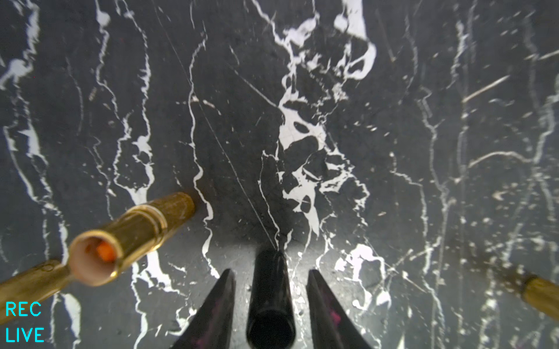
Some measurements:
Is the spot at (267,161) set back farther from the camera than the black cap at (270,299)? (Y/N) Y.
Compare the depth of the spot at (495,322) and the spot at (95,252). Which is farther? The spot at (495,322).
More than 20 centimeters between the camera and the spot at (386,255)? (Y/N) N.
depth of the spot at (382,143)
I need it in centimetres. 11.4 centimeters.
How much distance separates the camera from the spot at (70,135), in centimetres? 11.3 centimeters.
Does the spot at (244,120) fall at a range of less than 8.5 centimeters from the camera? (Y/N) N.
